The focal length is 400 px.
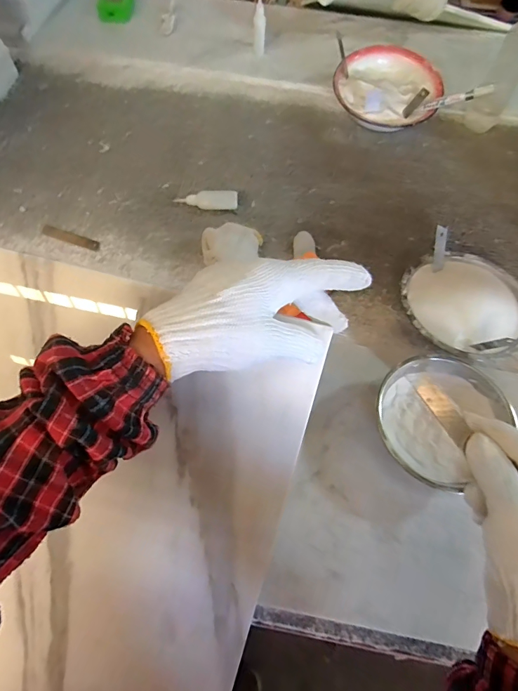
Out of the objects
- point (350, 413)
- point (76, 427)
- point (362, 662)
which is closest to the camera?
point (76, 427)

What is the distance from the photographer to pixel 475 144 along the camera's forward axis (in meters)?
0.730

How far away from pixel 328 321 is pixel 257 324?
0.077 m

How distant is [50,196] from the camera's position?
2.090ft

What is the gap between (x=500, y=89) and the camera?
68.6 cm

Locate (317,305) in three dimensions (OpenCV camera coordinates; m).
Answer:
(0.046, -0.031, 0.310)

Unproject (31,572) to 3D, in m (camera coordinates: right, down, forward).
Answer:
(-0.228, 0.228, 0.400)

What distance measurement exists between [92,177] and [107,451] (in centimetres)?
58.5

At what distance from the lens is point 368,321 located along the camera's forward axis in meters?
0.555

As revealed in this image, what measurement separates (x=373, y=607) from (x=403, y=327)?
1.090 ft

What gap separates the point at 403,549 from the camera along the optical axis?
1.358 feet

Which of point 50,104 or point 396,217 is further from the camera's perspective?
point 50,104

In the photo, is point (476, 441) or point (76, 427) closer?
point (76, 427)

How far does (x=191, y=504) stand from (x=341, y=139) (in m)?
0.670

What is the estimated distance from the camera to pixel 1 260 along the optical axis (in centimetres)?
32.7

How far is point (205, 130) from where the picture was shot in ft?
2.376

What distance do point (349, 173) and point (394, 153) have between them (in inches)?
4.13

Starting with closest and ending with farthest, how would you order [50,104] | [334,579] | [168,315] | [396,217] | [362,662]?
[168,315] → [334,579] → [396,217] → [50,104] → [362,662]

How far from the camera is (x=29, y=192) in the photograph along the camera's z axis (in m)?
0.638

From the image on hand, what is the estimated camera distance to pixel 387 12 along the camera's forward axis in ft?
2.741

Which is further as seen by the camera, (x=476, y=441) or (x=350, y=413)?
(x=350, y=413)

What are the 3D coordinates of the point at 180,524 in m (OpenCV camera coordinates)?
(-0.072, 0.163, 0.363)

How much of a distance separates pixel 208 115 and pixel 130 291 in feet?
1.876
